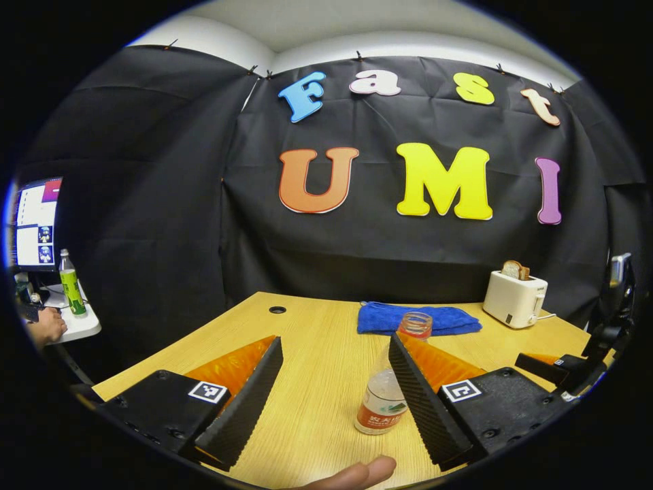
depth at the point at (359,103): 676 millimeters
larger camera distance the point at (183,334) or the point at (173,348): The point at (183,334)
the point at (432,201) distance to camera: 598 millimeters
